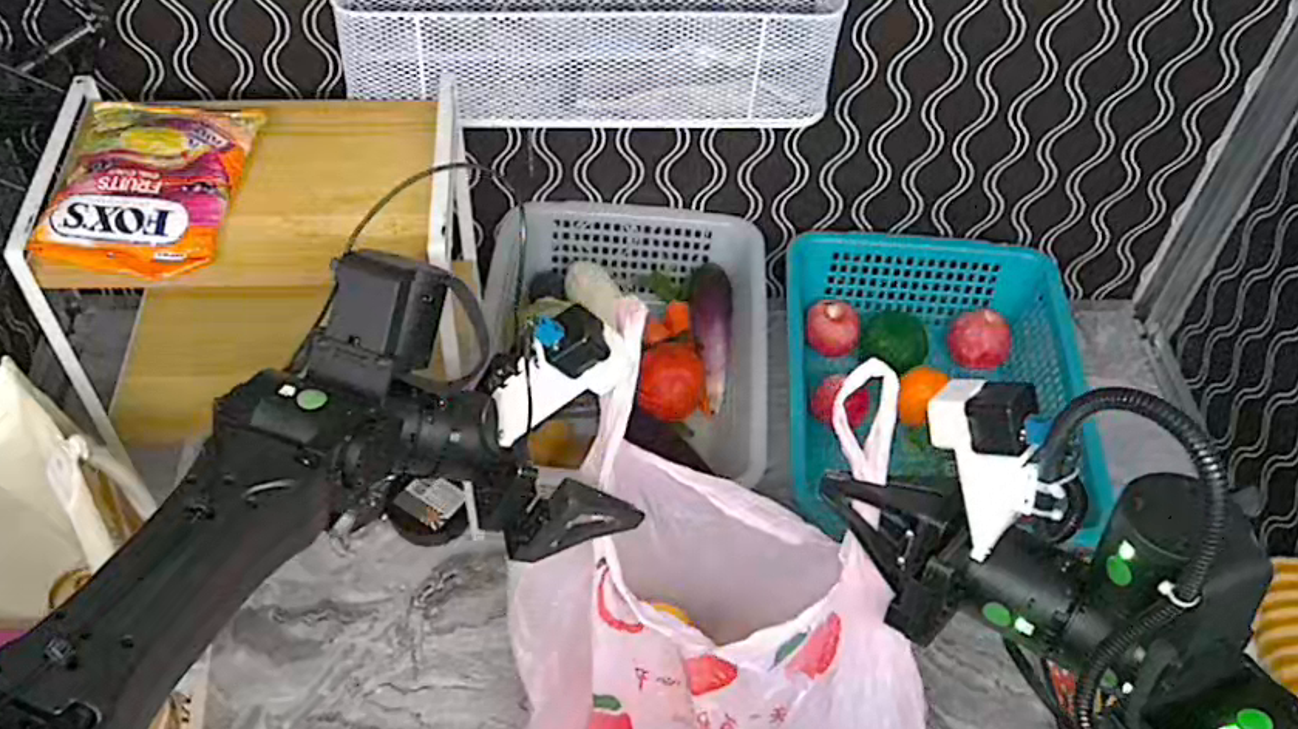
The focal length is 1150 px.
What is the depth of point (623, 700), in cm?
78.4
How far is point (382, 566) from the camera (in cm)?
103.2
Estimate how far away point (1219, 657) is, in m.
0.560
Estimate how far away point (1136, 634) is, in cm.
54.5
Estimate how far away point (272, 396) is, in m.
0.610
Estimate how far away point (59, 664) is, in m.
0.472
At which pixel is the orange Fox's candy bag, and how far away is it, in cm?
(141, 189), 79.5 cm
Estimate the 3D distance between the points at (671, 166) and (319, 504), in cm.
67.9
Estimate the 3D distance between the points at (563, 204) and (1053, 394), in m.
0.500
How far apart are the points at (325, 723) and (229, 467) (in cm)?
42.9
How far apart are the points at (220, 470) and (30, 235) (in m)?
0.323
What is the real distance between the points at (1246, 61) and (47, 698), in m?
1.106
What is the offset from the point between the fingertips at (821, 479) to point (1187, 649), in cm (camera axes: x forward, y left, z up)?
-15.9, -13.3, -7.2
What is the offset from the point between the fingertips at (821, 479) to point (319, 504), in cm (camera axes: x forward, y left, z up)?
-10.8, 28.2, -0.8
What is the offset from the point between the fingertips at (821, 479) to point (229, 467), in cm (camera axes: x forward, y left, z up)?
-12.8, 32.2, 1.2
